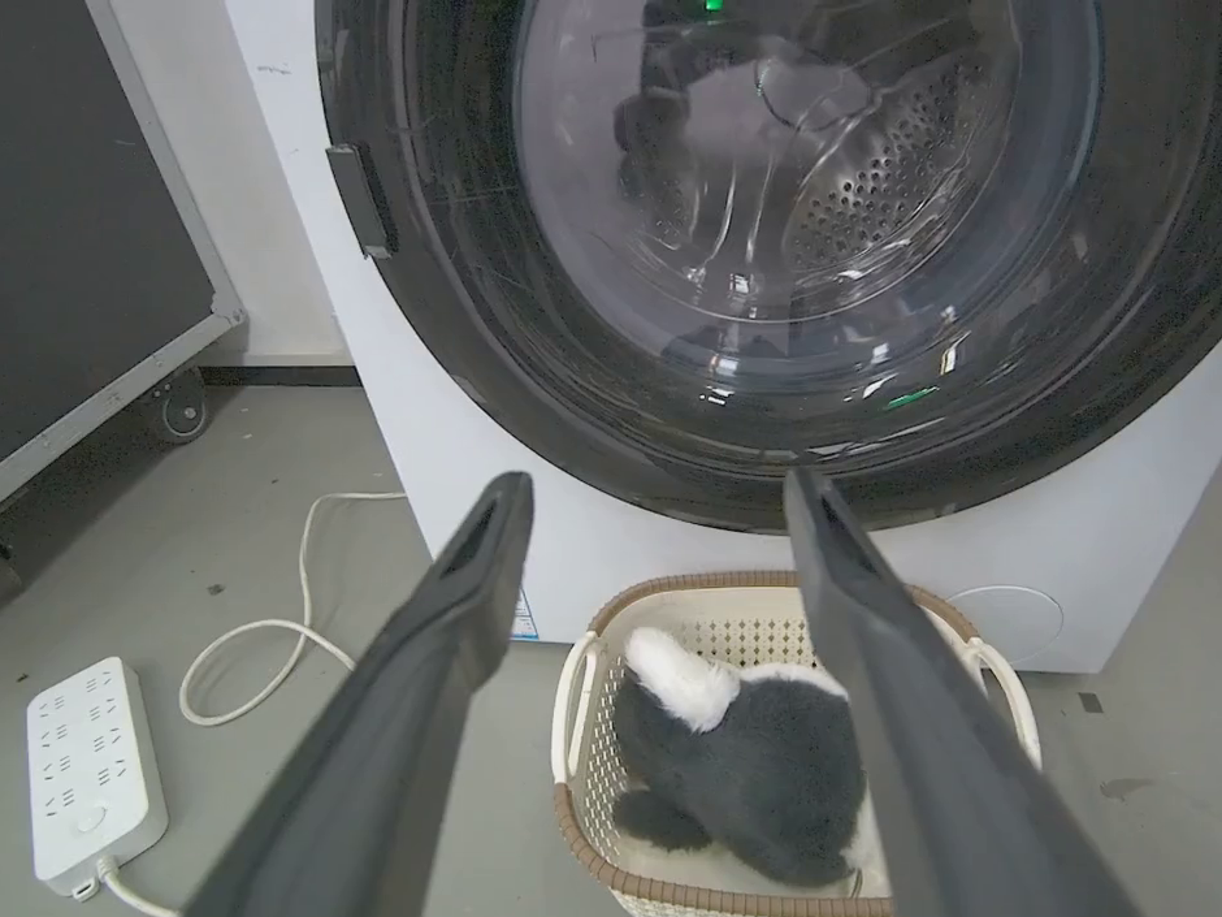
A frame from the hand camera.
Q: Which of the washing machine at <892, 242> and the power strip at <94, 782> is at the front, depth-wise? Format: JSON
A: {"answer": "washing machine"}
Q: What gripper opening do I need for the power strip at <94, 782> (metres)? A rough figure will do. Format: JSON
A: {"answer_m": 0.11}
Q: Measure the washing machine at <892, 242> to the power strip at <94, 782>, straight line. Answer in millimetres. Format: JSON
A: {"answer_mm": 802}
